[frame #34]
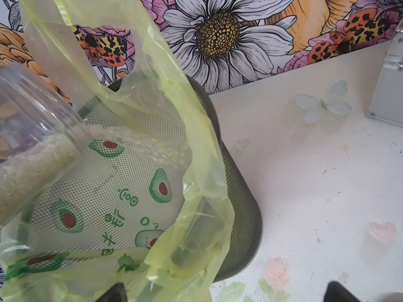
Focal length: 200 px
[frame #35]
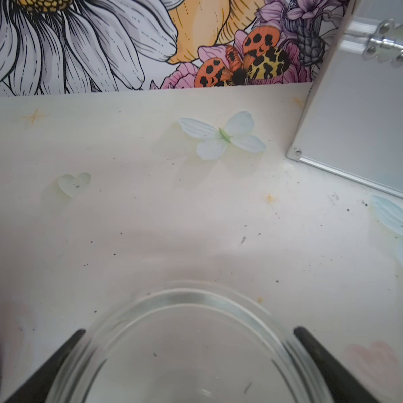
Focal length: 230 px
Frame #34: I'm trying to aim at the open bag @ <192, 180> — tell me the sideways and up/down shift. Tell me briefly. Shift 2.5 centimeters left and 2.1 centimeters up.
